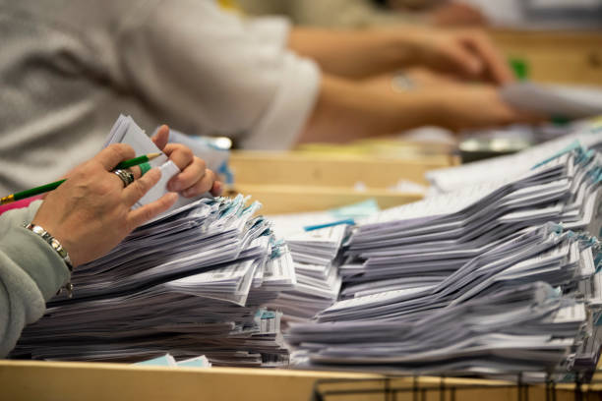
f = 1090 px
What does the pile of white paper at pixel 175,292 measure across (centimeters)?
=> roughly 32cm
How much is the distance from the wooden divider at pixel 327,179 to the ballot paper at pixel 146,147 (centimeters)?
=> roughly 66cm
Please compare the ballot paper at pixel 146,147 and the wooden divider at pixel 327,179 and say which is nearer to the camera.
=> the ballot paper
